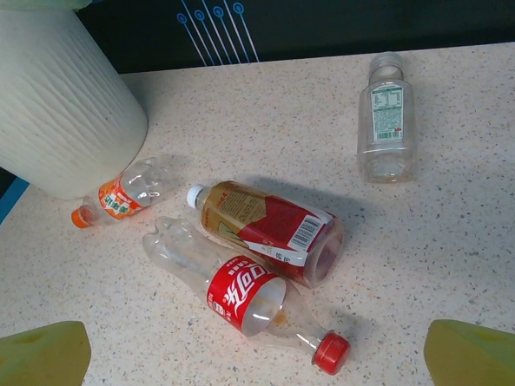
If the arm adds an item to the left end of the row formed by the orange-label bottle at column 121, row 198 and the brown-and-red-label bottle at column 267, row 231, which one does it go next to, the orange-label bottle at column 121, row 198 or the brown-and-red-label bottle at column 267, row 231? the orange-label bottle
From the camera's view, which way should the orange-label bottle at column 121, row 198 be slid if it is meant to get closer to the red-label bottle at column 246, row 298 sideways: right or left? right
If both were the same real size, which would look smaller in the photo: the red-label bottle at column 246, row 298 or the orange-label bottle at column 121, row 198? the orange-label bottle
